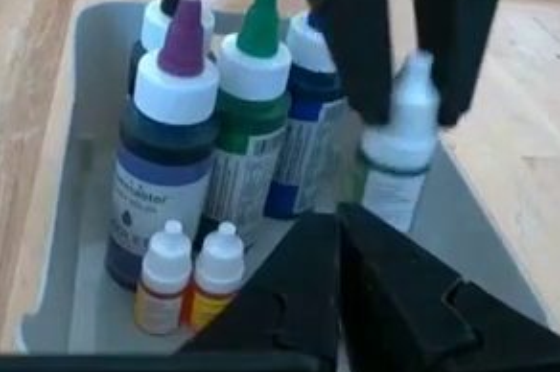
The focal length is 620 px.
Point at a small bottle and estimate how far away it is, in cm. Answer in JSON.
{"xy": [167, 259], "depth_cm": 21.2}
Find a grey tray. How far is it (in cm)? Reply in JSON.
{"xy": [77, 325], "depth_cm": 23.0}
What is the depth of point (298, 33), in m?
0.250
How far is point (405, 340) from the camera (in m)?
0.067
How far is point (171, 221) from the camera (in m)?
0.216
